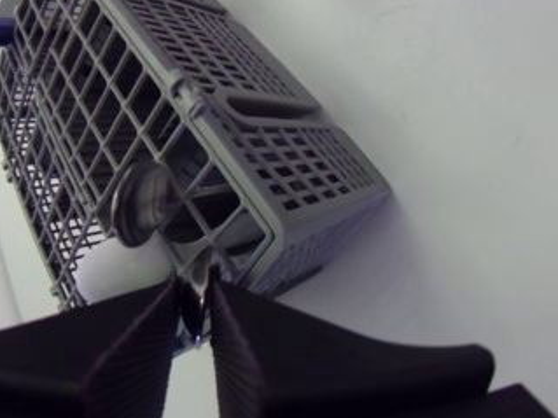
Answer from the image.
Need the farther of the surface at (105, 39) and the surface at (418, 200) from the camera.
Answer:
the surface at (418, 200)
Need the farther of the surface at (343, 142) and the surface at (111, 268) from the camera.
Answer:
the surface at (343, 142)
Need the farther of the surface at (306, 65) and the surface at (233, 60) from the camera.
Answer:
the surface at (306, 65)
Tell me how far it is between the surface at (343, 142) and the surface at (394, 181). (in m)
Answer:
0.035 metres
